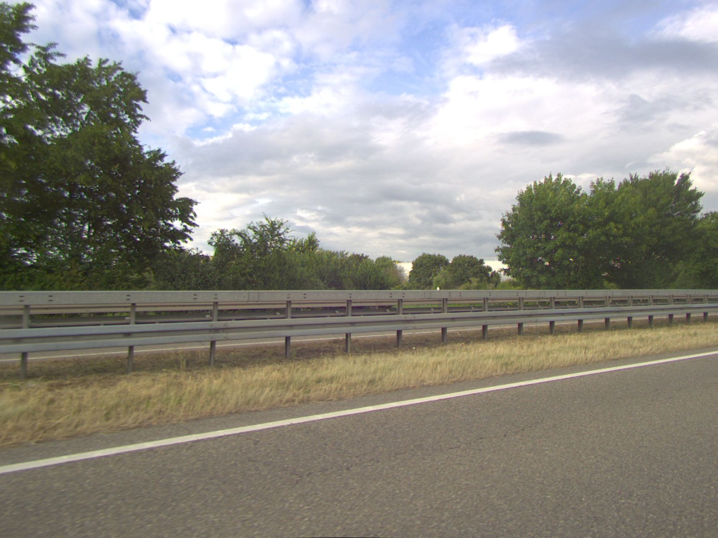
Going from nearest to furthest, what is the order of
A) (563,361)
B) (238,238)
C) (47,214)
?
1. (563,361)
2. (47,214)
3. (238,238)

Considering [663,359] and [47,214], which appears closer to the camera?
[663,359]

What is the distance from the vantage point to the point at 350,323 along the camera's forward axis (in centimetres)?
856

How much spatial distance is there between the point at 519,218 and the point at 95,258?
93.7ft

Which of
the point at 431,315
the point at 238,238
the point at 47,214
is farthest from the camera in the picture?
the point at 238,238

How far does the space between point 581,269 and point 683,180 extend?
1372 centimetres

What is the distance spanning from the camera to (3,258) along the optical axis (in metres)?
15.3

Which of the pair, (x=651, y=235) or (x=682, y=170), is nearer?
(x=651, y=235)

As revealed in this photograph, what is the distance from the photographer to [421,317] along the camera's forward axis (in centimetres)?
960

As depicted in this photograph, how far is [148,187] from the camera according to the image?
16529 mm

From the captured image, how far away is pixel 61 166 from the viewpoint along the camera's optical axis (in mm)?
14906

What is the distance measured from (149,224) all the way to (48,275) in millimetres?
3912

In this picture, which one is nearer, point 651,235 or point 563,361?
point 563,361

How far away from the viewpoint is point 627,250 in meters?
34.3

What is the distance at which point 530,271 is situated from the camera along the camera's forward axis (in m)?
33.1

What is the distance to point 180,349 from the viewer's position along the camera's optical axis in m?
8.06

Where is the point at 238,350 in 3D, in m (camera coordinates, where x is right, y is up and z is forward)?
(-2.31, -1.49, 8.34)

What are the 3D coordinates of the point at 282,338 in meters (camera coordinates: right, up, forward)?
(-1.69, -1.47, 9.60)

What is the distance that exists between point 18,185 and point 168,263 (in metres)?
5.80

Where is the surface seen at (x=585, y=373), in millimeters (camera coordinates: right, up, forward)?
(3382, -1505, 6708)

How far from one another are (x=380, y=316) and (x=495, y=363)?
2.58 meters

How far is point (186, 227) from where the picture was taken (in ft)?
64.4

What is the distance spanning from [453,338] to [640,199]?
113 ft
